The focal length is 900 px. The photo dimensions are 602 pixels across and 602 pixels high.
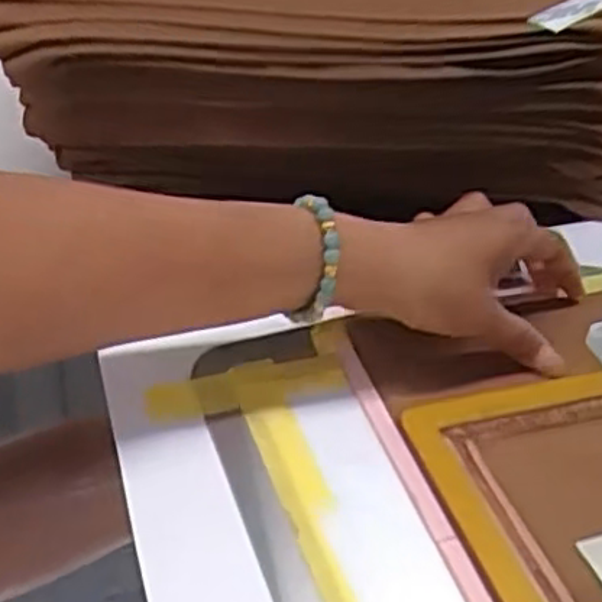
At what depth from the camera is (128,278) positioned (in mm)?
359

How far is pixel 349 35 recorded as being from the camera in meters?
0.516

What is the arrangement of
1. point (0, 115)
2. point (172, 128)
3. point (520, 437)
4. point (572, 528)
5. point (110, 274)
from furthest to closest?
point (0, 115), point (172, 128), point (520, 437), point (572, 528), point (110, 274)

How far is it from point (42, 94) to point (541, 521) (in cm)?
35.4

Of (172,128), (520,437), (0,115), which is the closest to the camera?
(520,437)

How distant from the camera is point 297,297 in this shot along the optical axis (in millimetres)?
400

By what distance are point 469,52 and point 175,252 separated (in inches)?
9.59

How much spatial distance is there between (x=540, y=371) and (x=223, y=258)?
0.618 ft

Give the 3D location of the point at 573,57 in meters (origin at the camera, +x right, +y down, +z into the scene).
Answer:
(0.156, -0.140, 0.531)

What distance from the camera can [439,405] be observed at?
434 mm

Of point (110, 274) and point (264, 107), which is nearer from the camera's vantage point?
point (110, 274)

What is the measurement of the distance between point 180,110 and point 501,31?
0.611 feet

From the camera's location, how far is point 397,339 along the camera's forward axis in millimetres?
471

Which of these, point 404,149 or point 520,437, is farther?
point 404,149

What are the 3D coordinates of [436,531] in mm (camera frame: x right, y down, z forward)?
(58, 99, 384)

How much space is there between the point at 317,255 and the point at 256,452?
0.308 ft

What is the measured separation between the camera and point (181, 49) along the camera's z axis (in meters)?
0.500

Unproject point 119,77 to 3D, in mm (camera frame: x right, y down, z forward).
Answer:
(-99, -121, 494)

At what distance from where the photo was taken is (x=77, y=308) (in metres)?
0.352

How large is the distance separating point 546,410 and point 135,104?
0.901 feet

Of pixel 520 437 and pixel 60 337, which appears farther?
pixel 520 437

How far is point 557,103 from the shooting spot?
0.541m

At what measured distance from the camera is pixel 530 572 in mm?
373
